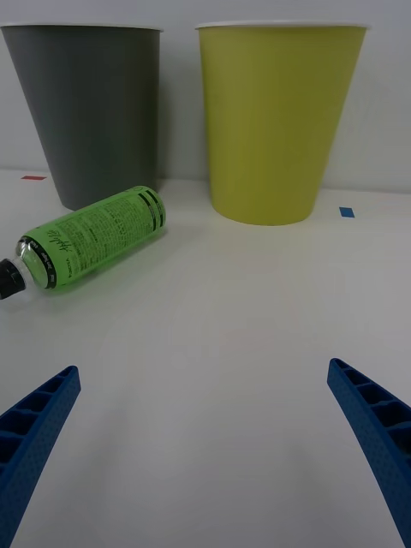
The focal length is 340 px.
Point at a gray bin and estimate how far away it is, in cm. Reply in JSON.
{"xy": [90, 108], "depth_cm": 41.0}
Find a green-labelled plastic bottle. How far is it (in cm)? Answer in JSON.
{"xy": [90, 236], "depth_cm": 33.3}
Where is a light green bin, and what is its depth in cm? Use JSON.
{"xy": [274, 120], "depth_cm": 38.6}
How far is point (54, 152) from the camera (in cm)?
45.7
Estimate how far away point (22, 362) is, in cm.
26.4
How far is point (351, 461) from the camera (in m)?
0.203
